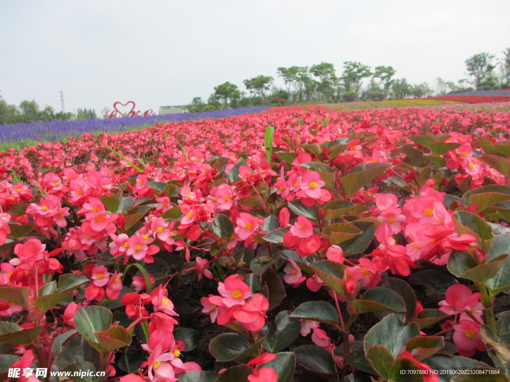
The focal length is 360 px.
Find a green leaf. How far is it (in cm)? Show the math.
Location: (473, 267)
Edge pixels: (446, 265), (500, 268)
Size in the image = √((500 − 446)² + (268 − 265)²) = 54 px
Real size ≈ 6.2 cm
Depth = focal length × real size / size in the image = 360 × 6.2 / 54 = 41.3 cm
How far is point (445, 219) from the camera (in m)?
0.46
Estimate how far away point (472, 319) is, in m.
0.45
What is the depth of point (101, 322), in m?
0.50
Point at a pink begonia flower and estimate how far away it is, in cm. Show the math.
Location: (461, 301)
Edge pixels: (440, 301), (483, 307)
Size in the image = √((483 − 440)² + (307 − 301)²) = 43 px
Real size ≈ 5.6 cm
Depth = focal length × real size / size in the image = 360 × 5.6 / 43 = 46.9 cm
